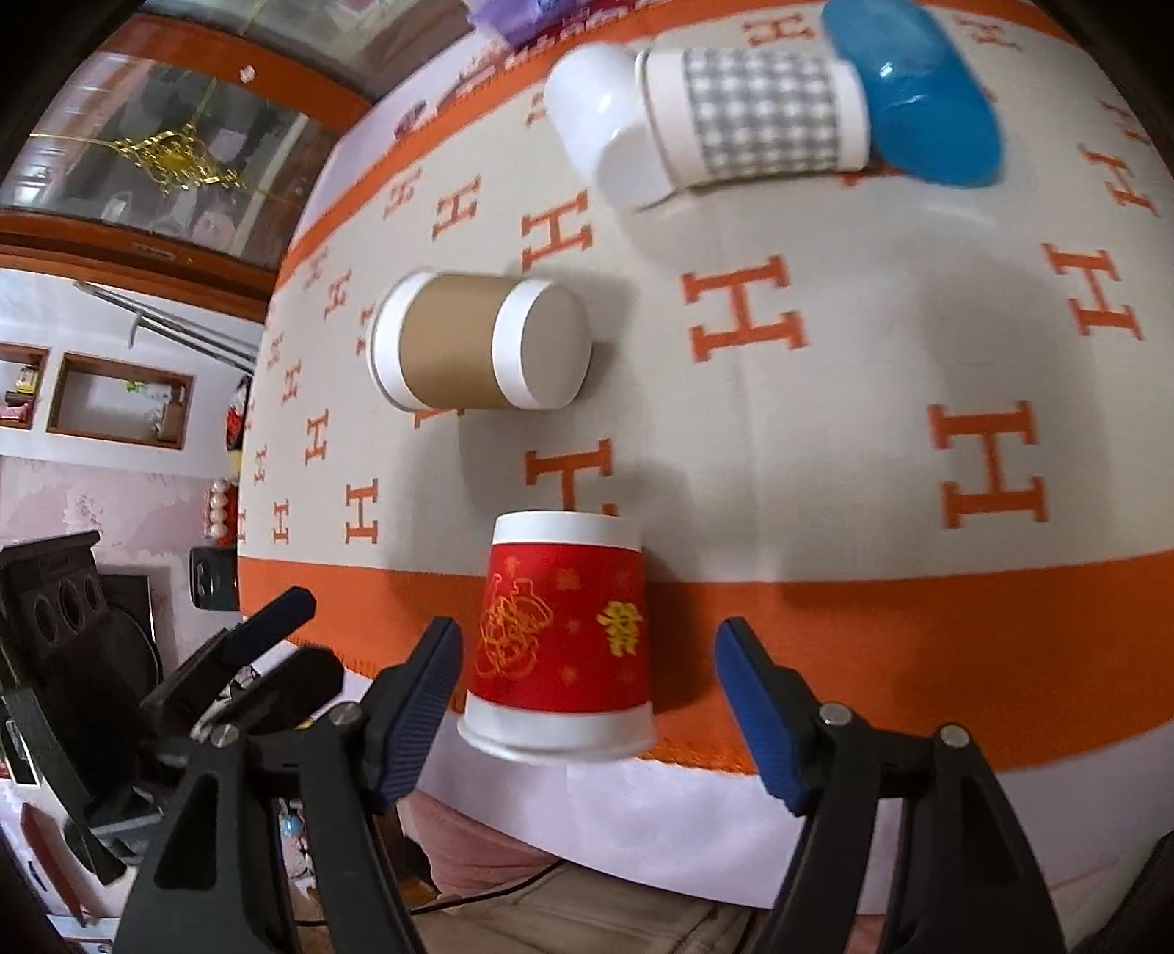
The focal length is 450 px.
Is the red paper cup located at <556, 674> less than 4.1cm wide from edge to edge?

Nope

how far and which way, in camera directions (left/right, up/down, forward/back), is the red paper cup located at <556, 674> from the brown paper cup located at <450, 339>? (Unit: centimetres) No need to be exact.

5 to the right, 11 down and 4 back

